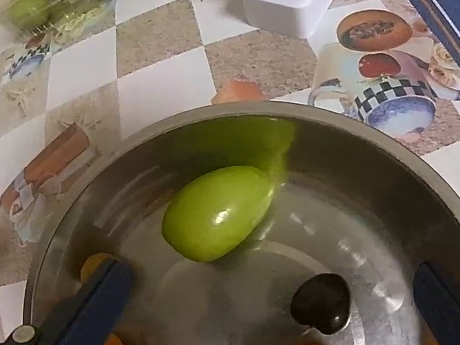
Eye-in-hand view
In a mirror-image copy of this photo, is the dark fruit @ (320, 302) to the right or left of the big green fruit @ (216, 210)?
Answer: left
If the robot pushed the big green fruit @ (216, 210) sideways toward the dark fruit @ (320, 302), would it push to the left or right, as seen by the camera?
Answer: right
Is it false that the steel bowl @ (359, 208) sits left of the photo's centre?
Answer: yes
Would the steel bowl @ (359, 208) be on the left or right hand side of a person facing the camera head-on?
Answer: left
